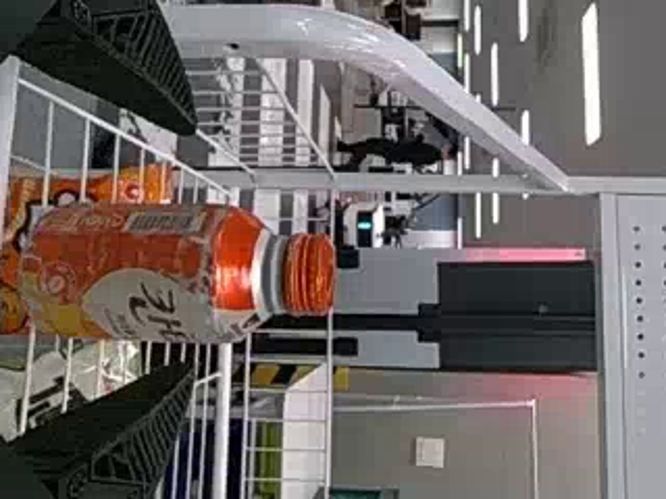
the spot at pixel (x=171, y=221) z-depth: 199 millimetres.
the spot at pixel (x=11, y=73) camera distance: 204 millimetres.
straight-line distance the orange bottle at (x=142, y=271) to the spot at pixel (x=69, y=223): 44 millimetres.
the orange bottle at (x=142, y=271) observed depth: 190 millimetres.
